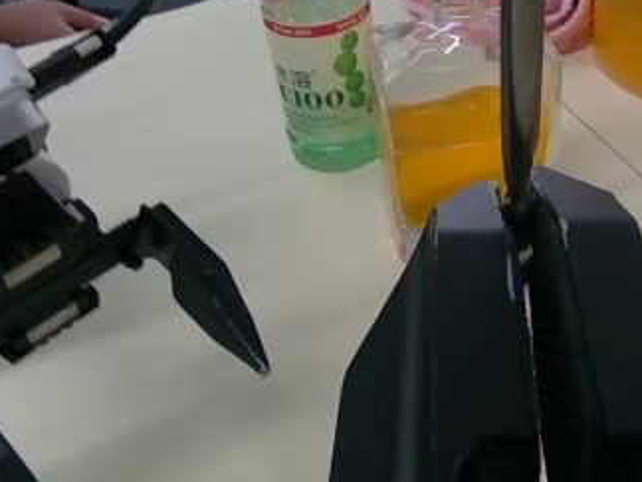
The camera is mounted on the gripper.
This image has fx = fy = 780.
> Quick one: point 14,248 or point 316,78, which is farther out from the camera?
Point 316,78.
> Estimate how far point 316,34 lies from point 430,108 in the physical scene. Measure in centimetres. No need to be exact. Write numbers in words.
Nine centimetres.
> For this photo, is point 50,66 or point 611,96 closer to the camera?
Point 50,66.
